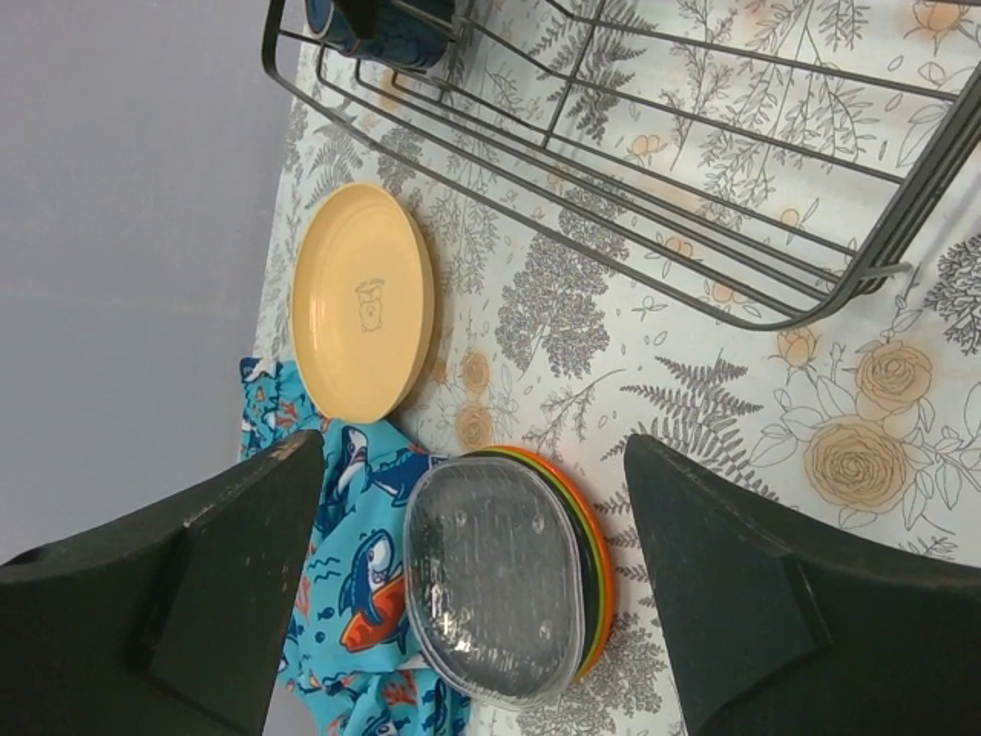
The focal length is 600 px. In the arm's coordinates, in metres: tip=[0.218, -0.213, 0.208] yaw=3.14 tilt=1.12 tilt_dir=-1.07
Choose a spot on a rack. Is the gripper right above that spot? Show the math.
Rack: pixel (693, 233)
Going straight down, the gripper lands at: (759, 421)
Error right in the picture ≈ -0.010 m
Error up in the picture ≈ 0.083 m
Picture right, in the arm's axes = (cos(yaw), sin(yaw)) = (cos(3.14), sin(3.14)) = (-1.000, 0.002)
Picture up, in the arm's axes = (-sin(yaw), cos(yaw)) = (-0.002, -1.000)
Move = error right × picture right + error up × picture up = -0.010 × (-1.000, 0.002) + 0.083 × (-0.002, -1.000) = (0.010, -0.083) m
New position = tip + move = (0.218, -0.213) + (0.010, -0.083) = (0.228, -0.296) m
Length of the move = √(0.010² + (-0.083)²) = 0.084 m
Lined up (within 0.02 m)? 0.084 ≥ 0.02, so no
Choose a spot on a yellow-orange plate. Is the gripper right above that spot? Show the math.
Yellow-orange plate: pixel (362, 279)
Going straight down, the gripper lands at: (759, 421)
Error right in the picture ≈ -0.325 m
Error up in the picture ≈ 0.108 m
Picture right, in the arm's axes = (cos(yaw), sin(yaw)) = (cos(3.14), sin(3.14)) = (-1.000, 0.002)
Picture up, in the arm's axes = (-sin(yaw), cos(yaw)) = (-0.002, -1.000)
Move = error right × picture right + error up × picture up = -0.325 × (-1.000, 0.002) + 0.108 × (-0.002, -1.000) = (0.325, -0.109) m
New position = tip + move = (0.218, -0.213) + (0.325, -0.109) = (0.543, -0.322) m
Length of the move = √(0.325² + (-0.109)²) = 0.343 m
Lined up (within 0.02 m)? 0.343 ≥ 0.02, so no
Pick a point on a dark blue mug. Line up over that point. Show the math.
Dark blue mug: pixel (406, 42)
Going straight down, the gripper lands at: (759, 421)
Error right in the picture ≈ -0.189 m
Error up in the picture ≈ 0.236 m
Picture right, in the arm's axes = (cos(yaw), sin(yaw)) = (cos(3.14), sin(3.14)) = (-1.000, 0.002)
Picture up, in the arm's axes = (-sin(yaw), cos(yaw)) = (-0.002, -1.000)
Move = error right × picture right + error up × picture up = -0.189 × (-1.000, 0.002) + 0.236 × (-0.002, -1.000) = (0.189, -0.236) m
New position = tip + move = (0.218, -0.213) + (0.189, -0.236) = (0.407, -0.449) m
Length of the move = √(0.189² + (-0.236)²) = 0.302 m
Lined up already (within 0.02 m)? 0.302 ≥ 0.02, so no
